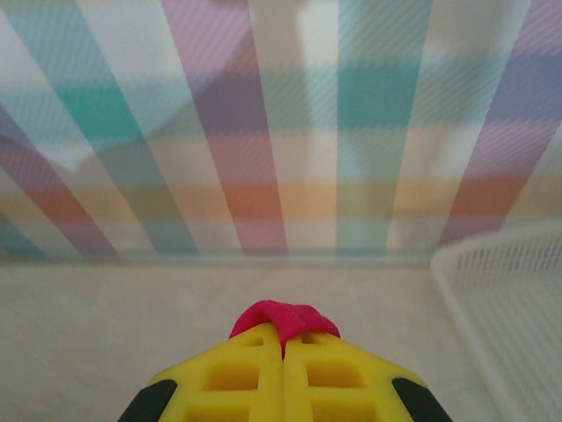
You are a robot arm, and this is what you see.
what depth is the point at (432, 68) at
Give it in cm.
37.0

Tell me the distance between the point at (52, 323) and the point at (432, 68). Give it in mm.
693

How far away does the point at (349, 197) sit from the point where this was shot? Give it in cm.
52.8

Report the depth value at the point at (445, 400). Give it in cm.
45.1

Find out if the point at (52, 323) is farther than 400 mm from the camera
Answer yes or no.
yes

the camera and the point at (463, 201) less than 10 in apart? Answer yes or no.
no

